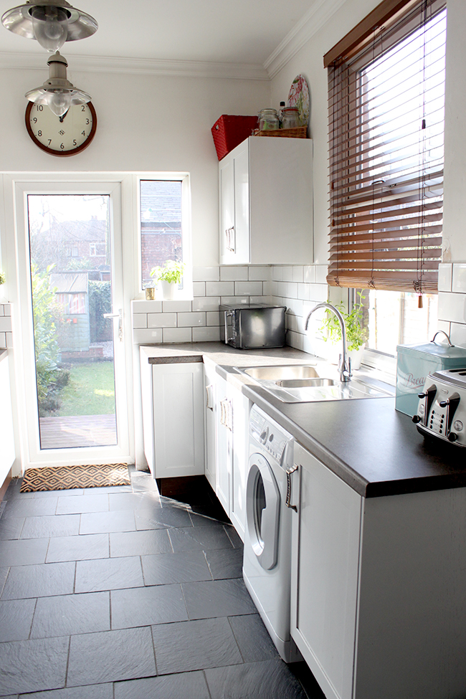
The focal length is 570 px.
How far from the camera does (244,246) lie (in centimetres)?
326

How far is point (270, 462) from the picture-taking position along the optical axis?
2.01 metres

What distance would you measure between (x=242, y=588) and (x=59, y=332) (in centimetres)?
219

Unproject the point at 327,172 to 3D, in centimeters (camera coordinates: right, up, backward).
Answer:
(50, 93, -299)

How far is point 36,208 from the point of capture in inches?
148

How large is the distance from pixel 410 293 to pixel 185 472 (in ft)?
5.78

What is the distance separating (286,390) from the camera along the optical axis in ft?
8.11

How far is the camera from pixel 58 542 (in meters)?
2.92

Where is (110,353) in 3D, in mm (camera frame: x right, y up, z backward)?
(-855, -25, -3975)

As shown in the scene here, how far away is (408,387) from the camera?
1897 millimetres

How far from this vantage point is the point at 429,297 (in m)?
2.27

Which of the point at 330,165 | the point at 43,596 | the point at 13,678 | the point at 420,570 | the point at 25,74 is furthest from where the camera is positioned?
the point at 25,74

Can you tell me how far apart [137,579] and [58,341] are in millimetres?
1875

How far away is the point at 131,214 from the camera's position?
3.83m

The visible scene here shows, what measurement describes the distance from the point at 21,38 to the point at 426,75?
2.28 m

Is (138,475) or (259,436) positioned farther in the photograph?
(138,475)

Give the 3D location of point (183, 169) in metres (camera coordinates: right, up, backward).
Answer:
(-0.32, 1.19, -3.77)

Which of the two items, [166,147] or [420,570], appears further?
[166,147]

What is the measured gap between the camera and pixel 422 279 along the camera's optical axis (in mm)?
2125

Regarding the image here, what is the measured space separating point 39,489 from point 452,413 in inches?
112

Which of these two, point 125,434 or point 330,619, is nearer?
point 330,619

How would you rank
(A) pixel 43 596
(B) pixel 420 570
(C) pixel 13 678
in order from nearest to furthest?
(B) pixel 420 570, (C) pixel 13 678, (A) pixel 43 596

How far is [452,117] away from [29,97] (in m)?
1.54
